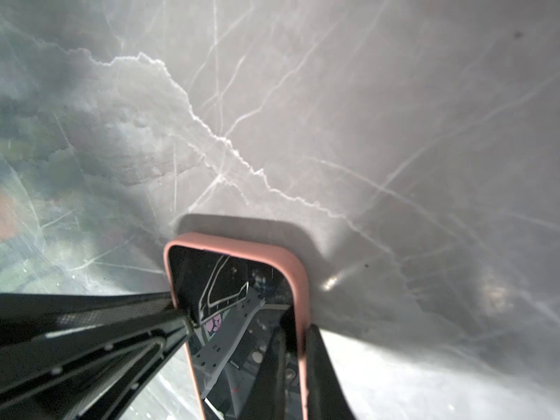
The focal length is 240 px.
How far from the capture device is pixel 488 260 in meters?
0.065

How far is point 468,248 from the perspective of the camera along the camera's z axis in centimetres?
6.6

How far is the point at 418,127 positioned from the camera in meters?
0.063

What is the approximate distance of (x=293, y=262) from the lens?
93 mm

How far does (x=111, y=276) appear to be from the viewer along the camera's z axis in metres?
0.178

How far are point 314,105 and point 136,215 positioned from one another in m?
0.120

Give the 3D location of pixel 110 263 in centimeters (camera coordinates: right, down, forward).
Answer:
(-11.8, 3.5, 17.3)

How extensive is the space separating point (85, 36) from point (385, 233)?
0.160 m

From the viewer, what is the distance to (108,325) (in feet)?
0.342

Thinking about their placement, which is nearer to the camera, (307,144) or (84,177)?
(307,144)

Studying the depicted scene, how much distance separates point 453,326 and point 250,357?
8.4 centimetres

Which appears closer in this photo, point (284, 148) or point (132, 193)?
point (284, 148)

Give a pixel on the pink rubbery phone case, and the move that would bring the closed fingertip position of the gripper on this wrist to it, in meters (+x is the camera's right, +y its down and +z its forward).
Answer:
(233, 242), offset (-0.025, -0.035, 0.010)

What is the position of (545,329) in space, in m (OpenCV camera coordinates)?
(0.075, 0.032, 0.063)

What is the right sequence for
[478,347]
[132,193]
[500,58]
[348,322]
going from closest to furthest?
[500,58]
[478,347]
[348,322]
[132,193]

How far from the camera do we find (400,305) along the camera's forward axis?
8.1 centimetres

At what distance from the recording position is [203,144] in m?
0.103

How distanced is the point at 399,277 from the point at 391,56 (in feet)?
0.210
